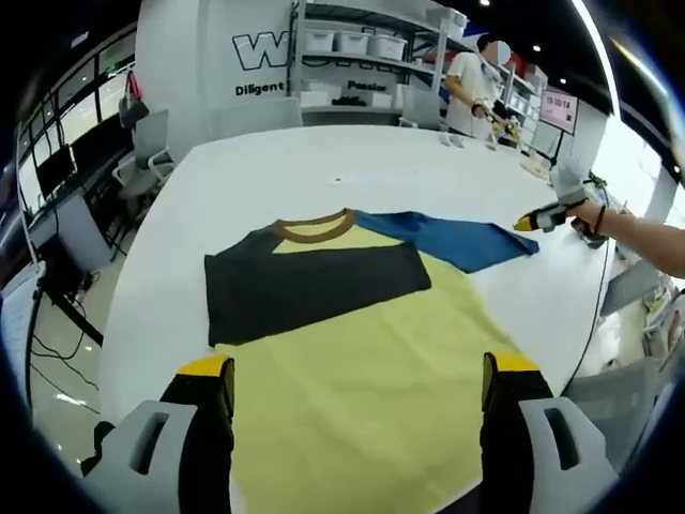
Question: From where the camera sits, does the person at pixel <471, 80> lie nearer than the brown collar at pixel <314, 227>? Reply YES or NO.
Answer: NO

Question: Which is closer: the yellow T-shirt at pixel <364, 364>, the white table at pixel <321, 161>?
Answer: the yellow T-shirt

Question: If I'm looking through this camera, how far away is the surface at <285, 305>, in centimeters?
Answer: approx. 25.8 cm

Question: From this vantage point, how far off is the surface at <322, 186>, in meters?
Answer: approx. 0.476 m

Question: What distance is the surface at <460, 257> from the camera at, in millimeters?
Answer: approx. 340 mm

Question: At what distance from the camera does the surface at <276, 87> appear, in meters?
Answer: approx. 1.886 m

